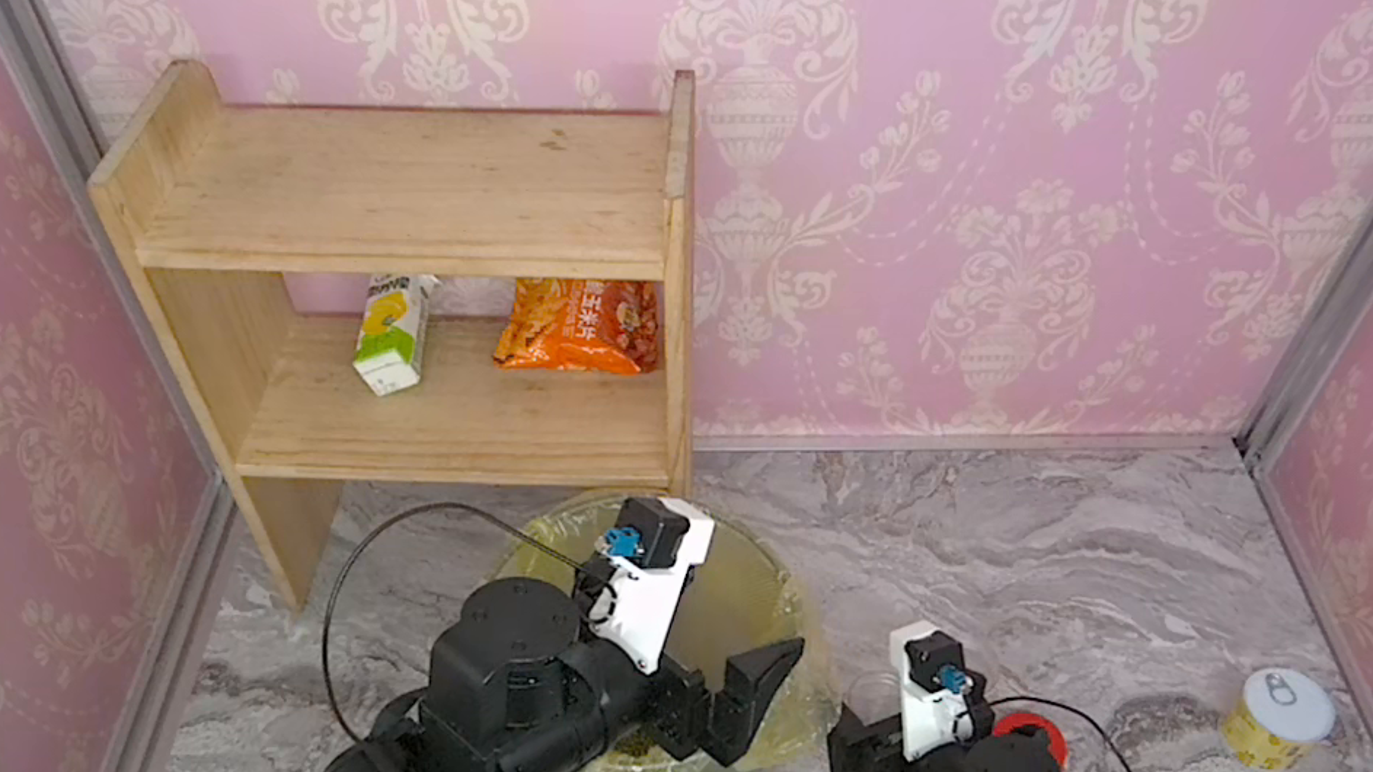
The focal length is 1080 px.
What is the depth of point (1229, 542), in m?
1.143
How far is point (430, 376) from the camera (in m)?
0.991
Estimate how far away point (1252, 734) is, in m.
0.942
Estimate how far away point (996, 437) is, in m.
1.269
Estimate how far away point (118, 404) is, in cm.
103.5
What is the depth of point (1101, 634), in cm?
106.9
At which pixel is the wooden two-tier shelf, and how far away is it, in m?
(272, 395), 0.979 m
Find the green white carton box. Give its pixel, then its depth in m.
(389, 354), 0.941 m
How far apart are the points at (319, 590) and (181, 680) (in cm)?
15.5
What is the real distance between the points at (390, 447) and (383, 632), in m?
0.223
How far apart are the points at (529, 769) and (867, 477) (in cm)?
72.8
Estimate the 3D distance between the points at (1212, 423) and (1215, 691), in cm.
37.8
